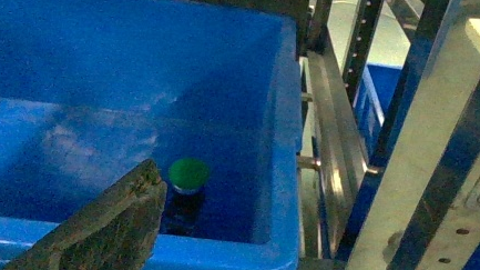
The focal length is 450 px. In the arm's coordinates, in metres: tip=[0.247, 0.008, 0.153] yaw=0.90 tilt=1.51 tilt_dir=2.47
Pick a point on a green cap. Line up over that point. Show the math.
Green cap: pixel (189, 173)
Where the gripper would land: below the image
Error right in the image ≈ -0.088 m
Error up in the image ≈ 0.216 m
Image right, in the arm's axes = (cos(yaw), sin(yaw)) = (cos(0.90), sin(0.90)) = (0.622, 0.783)
Image up, in the arm's axes = (-sin(yaw), cos(yaw)) = (-0.783, 0.622)
Move = error right * image right + error up * image up = -0.088 * (0.622, 0.783) + 0.216 * (-0.783, 0.622) = (-0.224, 0.065) m
Goal = tip + move = (0.247, 0.008) + (-0.224, 0.065) = (0.023, 0.073) m
Length of the move = sqrt((-0.224)^2 + 0.065^2) = 0.233 m
Lined up to begin with (within 0.02 m)? 0.233 >= 0.02, so no
